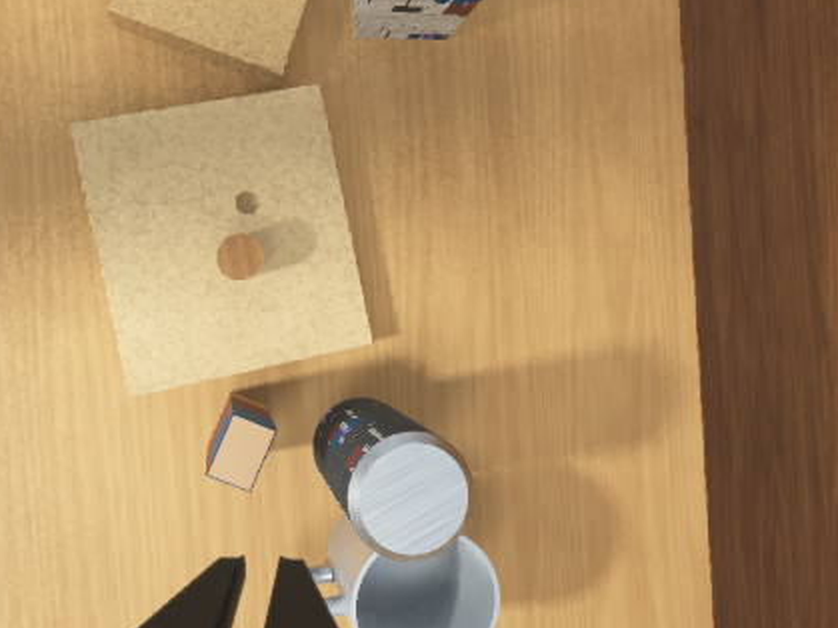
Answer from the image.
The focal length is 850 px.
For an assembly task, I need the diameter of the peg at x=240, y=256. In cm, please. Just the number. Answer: 2.2
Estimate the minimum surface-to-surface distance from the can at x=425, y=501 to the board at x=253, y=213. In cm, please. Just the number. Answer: 2.8
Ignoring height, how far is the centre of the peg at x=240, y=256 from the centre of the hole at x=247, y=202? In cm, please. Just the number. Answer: 3.0
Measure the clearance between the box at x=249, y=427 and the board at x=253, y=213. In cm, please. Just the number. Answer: 1.0
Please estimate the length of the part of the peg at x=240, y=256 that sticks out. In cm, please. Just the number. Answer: 3.0
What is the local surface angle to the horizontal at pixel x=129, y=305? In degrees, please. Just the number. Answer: 0
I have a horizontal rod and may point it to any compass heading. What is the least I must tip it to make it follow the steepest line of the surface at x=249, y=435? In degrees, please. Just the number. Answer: 1
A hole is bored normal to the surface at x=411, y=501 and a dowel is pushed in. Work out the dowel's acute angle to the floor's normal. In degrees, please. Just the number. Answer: 0
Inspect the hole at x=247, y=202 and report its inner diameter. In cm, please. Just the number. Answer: 1.2
